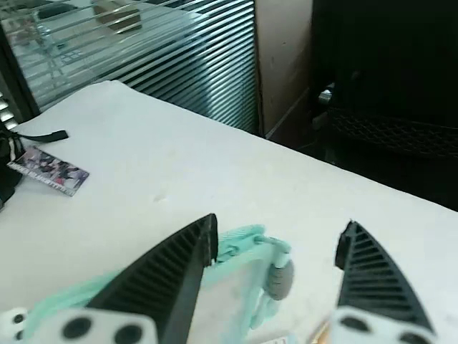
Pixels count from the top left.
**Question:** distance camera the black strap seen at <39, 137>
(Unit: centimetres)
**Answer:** 55.8 centimetres

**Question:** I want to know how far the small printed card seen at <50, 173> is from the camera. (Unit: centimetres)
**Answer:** 48.3 centimetres

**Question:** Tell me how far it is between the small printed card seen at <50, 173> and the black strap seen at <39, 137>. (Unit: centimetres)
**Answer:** 11.5 centimetres

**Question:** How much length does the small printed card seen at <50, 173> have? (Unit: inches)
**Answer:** 3.9 inches

